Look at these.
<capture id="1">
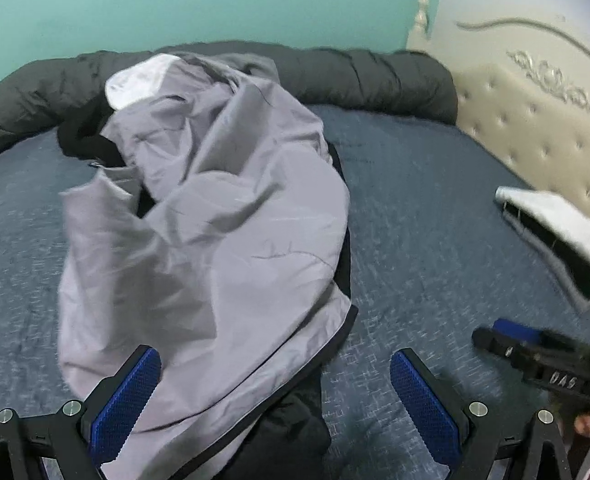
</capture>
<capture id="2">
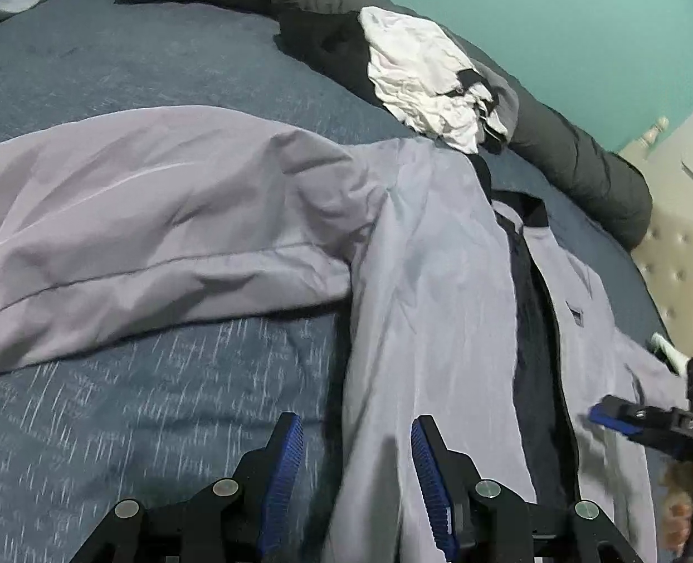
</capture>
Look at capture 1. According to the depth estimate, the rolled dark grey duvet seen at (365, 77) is 79.8 cm from the camera.
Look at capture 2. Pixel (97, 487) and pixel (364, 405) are 13.3 cm apart.
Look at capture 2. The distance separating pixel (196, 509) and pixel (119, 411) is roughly 9.8 cm.
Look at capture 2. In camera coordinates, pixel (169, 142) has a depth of 14.5 cm.
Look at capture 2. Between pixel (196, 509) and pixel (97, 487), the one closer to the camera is pixel (196, 509).
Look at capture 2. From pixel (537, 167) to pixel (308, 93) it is 75.9 cm.
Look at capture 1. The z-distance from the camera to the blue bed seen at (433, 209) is 49.4 cm.
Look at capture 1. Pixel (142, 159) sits 36.2 cm from the camera.
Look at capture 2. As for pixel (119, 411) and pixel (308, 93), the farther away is pixel (308, 93).
